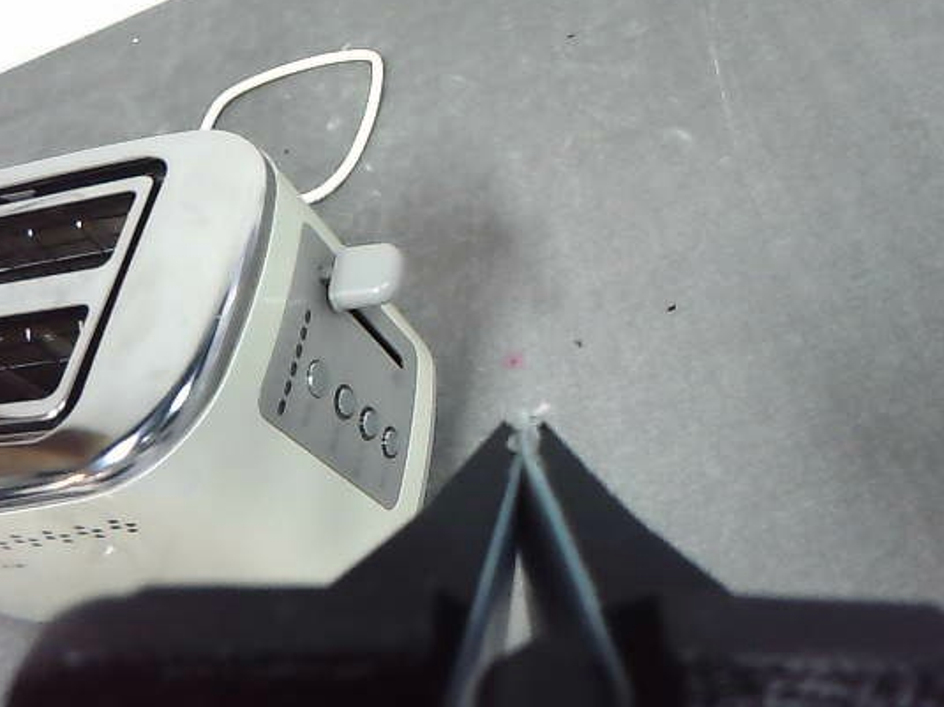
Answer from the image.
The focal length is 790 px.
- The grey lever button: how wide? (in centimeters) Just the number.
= 2.9
